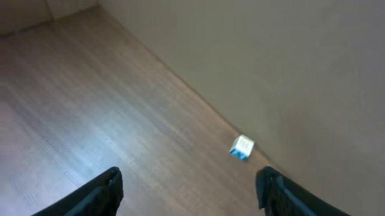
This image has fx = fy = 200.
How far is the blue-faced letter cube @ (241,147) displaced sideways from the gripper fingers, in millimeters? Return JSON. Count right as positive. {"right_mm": 91}
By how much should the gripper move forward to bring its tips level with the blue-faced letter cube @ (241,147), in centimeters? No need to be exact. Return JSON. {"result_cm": 23}
